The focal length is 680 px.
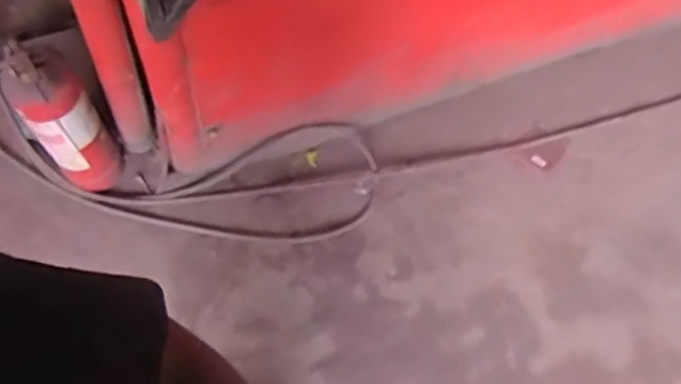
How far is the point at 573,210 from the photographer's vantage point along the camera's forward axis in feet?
5.676

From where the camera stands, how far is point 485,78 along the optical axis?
182.8 cm

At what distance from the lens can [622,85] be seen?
6.231 ft

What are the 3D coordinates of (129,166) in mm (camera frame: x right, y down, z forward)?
(-515, -63, 1672)

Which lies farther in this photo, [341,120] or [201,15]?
[341,120]

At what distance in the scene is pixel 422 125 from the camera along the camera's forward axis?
70.48 inches

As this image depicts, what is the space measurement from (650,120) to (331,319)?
103.1 cm

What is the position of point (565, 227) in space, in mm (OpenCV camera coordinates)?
(557, 87, 1701)

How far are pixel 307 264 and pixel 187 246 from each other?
29.2 cm

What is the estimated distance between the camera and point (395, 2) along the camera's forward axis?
135.3 cm

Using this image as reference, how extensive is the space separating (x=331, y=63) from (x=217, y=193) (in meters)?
0.448

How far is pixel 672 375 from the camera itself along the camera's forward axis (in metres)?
1.598

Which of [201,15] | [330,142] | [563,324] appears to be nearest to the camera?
[201,15]

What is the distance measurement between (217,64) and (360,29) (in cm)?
29.9

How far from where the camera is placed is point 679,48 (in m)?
1.970

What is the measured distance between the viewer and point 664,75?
1922 millimetres

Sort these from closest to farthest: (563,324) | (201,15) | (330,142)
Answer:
(201,15)
(563,324)
(330,142)

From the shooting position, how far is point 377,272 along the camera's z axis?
1626 millimetres

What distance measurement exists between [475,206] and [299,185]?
444mm

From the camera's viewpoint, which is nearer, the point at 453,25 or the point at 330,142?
the point at 453,25

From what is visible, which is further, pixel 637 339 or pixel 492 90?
pixel 492 90

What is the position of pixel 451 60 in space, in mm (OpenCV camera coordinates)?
(262, -310, 1616)

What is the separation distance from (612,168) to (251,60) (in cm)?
100.1
